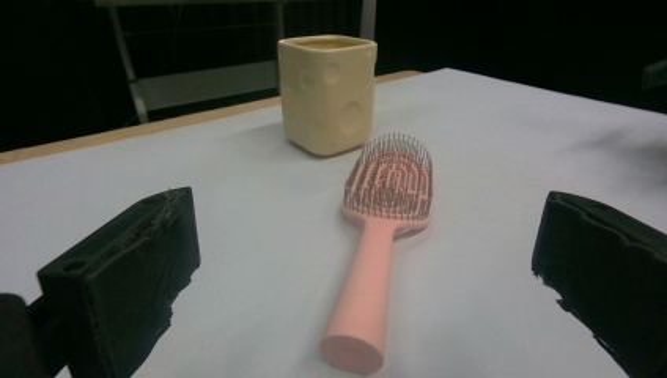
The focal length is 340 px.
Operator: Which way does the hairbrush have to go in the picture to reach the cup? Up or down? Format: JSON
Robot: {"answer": "up"}
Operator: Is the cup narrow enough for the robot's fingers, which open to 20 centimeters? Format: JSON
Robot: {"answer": true}
